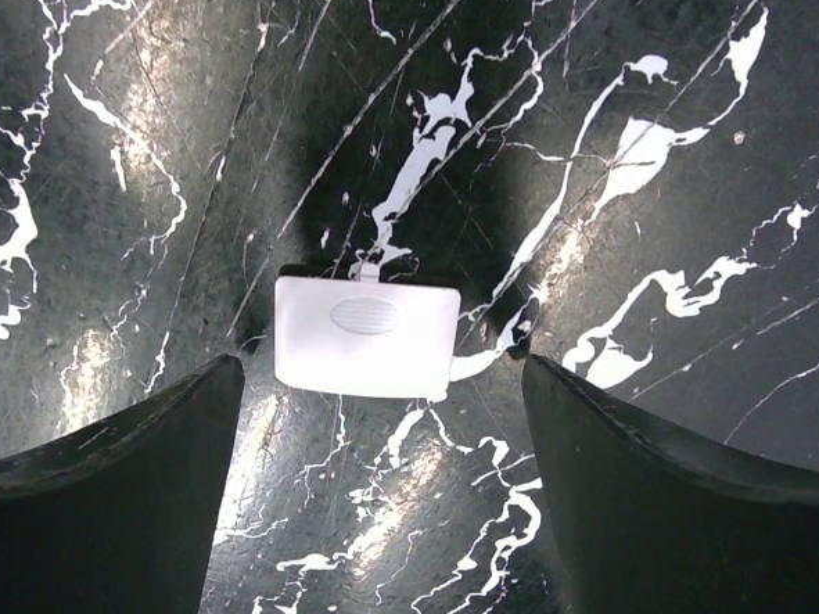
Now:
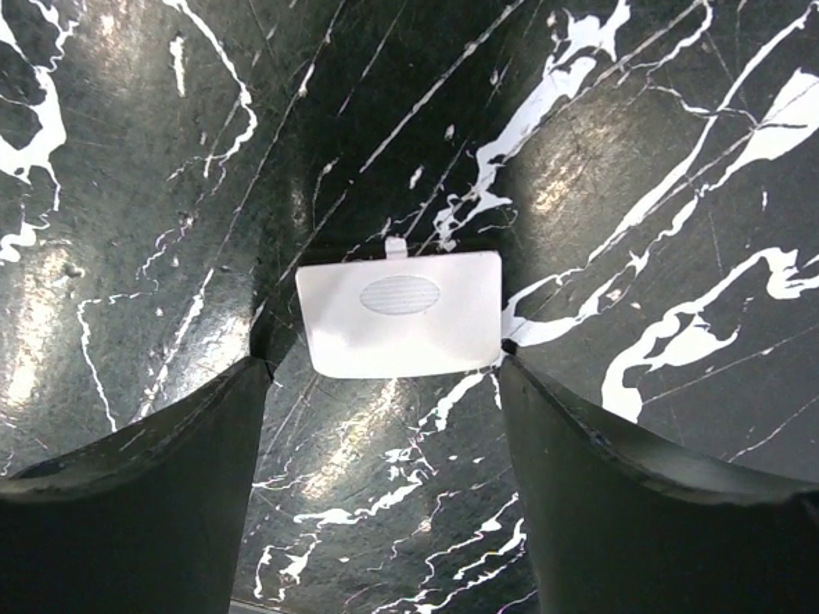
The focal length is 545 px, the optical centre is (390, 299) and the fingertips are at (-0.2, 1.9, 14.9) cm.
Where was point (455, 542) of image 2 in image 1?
[435, 584]
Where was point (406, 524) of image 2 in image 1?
[384, 566]
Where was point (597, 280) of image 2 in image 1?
[506, 314]
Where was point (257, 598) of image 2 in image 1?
out of view
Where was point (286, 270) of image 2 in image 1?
[230, 328]
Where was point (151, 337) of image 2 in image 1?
[124, 396]
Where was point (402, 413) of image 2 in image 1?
[357, 453]
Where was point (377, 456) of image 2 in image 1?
[343, 497]
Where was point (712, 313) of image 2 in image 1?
[622, 336]
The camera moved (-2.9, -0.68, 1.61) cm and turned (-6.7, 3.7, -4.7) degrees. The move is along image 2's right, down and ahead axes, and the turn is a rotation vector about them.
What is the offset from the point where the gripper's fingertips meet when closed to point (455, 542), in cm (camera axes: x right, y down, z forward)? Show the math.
In image 1: (435, 584)
Lens distortion: small
Corrected for the turn = (435, 584) rotated by (6.7, -3.7, 4.7) degrees = (379, 508)
Parallax in x = 379 - 455 = -76 px
Pixels from centre = 379 - 390 = -11 px
Depth = (focal length × move right - pixels from centre × move ahead) / parallax = (545 × (-2.9) - (-11) × 1.61) / (-76) = (-1580.5 - (-17.71)) / (-76) = -1562.79 / (-76) = 20.6 cm
Right of the camera = (x - centre x) × depth / focal length = (455 - 390) × 20.6 / 545 = 2.5 cm
Down from the camera = (y - centre y) × depth / focal length = (542 - 299) × 20.6 / 545 = 9.2 cm
From the fingertips = (right, down, depth) - fingertips = (2.5, 9.2, 20.6) - (-0.2, 1.9, 14.9) = (2.7, 7.3, 5.7) cm
Is that point where the fingertips would close? no
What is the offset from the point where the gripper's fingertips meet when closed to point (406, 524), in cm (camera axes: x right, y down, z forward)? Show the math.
In image 1: (384, 566)
Lens distortion: small
Corrected for the turn = (384, 566) rotated by (6.7, -3.7, 4.7) degrees = (331, 489)
Parallax in x = 331 - 406 = -75 px
Pixels from centre = 331 - 390 = -59 px
Depth = (focal length × move right - pixels from centre × move ahead) / parallax = (545 × (-2.9) - (-59) × 1.61) / (-75) = (-1580.5 - (-94.99)) / (-75) = -1485.51 / (-75) = 19.8 cm
Right of the camera = (x - centre x) × depth / focal length = (406 - 390) × 19.8 / 545 = 0.6 cm
Down from the camera = (y - centre y) × depth / focal length = (524 - 299) × 19.8 / 545 = 8.2 cm
From the fingertips = (right, down, depth) - fingertips = (0.6, 8.2, 19.8) - (-0.2, 1.9, 14.9) = (0.8, 6.3, 4.9) cm
Is that point where the fingertips would close? no
